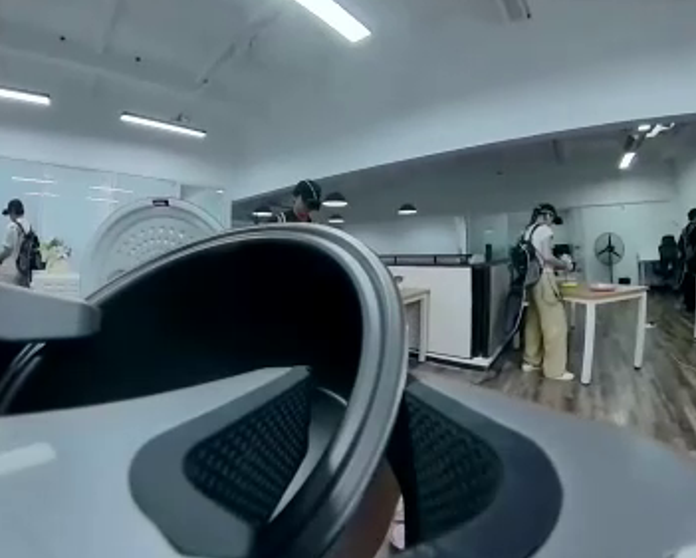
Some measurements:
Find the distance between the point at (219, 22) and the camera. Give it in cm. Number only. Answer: 250.6
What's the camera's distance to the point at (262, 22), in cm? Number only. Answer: 253.9
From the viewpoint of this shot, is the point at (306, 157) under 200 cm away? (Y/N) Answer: N.
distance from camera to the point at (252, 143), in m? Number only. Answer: 4.926
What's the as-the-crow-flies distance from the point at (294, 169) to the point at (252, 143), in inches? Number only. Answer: 55.1
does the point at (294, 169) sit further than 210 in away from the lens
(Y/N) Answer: N.
